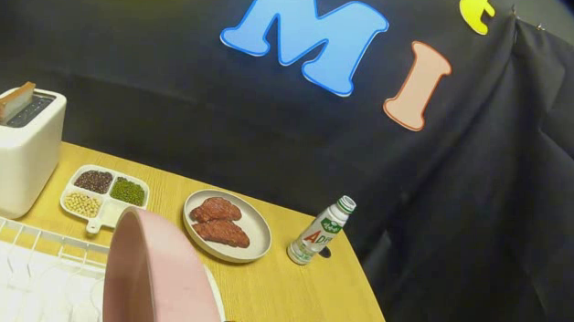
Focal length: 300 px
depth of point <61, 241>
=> About 281 millimetres.
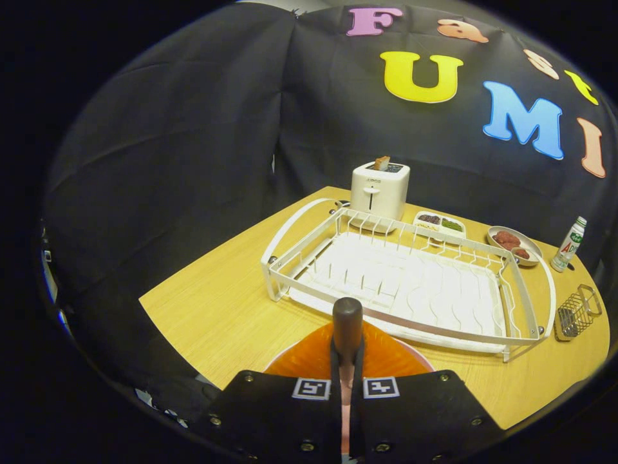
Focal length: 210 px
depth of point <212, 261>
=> About 416 millimetres.
